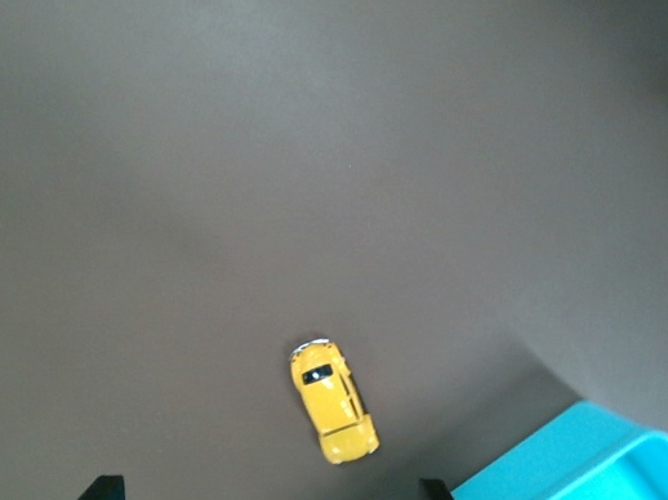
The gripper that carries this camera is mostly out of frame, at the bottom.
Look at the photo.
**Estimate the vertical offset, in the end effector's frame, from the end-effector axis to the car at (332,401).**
1.7 inches down.

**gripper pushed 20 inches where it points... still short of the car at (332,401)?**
No.

